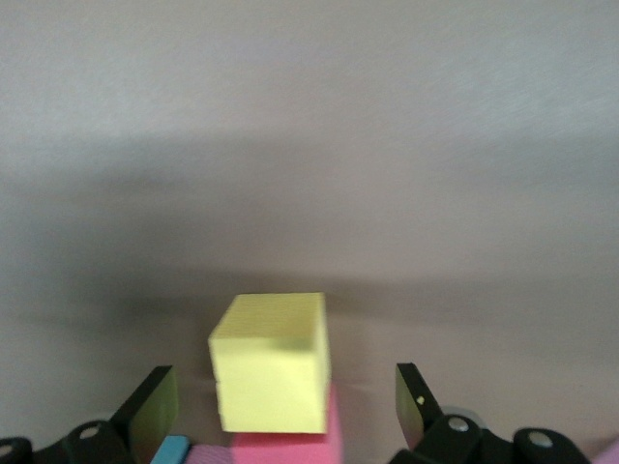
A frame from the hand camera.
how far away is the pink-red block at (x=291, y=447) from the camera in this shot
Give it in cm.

22.3 centimetres

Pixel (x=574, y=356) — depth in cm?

25.2 centimetres

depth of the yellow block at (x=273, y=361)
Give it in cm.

20.5 centimetres

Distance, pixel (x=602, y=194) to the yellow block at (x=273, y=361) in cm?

21.7 centimetres

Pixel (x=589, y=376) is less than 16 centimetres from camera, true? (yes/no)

no

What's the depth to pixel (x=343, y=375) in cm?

27.4 centimetres

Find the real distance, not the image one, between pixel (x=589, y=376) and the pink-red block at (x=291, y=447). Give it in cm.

20.8 centimetres

